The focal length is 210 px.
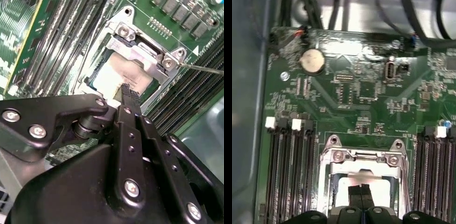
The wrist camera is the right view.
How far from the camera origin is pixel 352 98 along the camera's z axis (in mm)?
184

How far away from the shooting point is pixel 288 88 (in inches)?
7.26

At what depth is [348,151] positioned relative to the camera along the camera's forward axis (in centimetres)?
17.9

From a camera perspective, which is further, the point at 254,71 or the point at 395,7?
the point at 395,7

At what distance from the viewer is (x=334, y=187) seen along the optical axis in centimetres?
17.9

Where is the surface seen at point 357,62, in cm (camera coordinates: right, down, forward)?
(1.2, -4.4, 18.5)

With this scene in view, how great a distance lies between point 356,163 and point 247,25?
13.4cm

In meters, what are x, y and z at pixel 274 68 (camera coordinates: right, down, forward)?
(-0.060, -0.038, 0.185)

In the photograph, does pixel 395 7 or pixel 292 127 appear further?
pixel 395 7

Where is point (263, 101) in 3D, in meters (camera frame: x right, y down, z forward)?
(-0.069, -0.009, 0.184)

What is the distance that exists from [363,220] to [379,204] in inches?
2.80

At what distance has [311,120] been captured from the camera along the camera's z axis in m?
0.166

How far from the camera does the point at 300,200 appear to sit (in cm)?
18.1

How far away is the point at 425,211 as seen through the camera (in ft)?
0.588

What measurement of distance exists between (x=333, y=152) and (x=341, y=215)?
78mm

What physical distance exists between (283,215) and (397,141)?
11.5 cm

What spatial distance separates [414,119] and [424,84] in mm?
32

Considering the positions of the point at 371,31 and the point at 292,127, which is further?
the point at 371,31

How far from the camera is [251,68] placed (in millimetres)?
162

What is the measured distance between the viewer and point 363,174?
0.576ft

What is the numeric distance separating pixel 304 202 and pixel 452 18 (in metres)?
0.216
